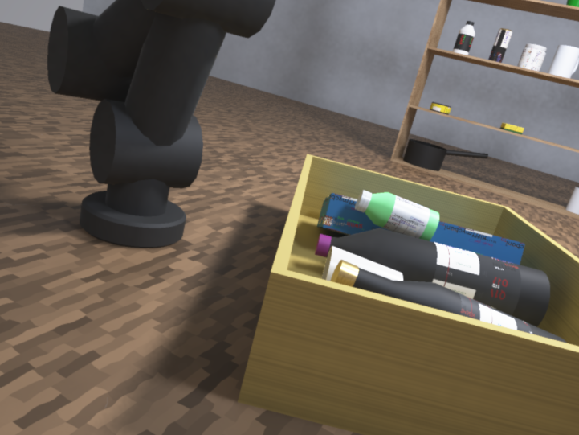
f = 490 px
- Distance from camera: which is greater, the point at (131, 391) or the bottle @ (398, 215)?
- The bottle @ (398, 215)
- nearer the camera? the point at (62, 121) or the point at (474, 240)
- The point at (474, 240)
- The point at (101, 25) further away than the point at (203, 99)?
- No
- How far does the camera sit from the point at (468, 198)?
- 36.7 inches
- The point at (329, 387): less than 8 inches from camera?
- No
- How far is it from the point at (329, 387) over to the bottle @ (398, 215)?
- 13.5 inches
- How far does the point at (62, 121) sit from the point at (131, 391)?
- 40.7 inches
